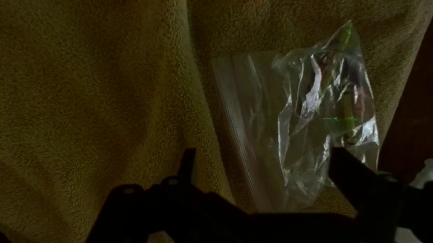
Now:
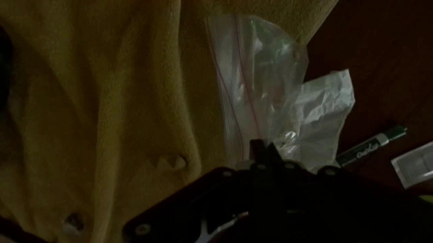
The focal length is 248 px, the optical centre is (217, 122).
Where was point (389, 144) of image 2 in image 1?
out of view
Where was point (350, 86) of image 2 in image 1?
out of view
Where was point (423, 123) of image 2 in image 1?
out of view
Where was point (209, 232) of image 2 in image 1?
on the gripper
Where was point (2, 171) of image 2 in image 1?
out of view
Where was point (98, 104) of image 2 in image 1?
out of view
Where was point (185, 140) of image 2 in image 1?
out of view
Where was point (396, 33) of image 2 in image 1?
out of view
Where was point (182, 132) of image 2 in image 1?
out of view
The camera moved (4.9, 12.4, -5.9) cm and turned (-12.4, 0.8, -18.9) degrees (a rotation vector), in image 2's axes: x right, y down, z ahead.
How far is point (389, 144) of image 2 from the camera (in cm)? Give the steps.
Same point in image 1: out of view, so can't triangulate
Depth ≈ 37.3 cm
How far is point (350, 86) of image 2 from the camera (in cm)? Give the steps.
Same point in image 1: out of view, so can't triangulate
Depth ≈ 34.2 cm
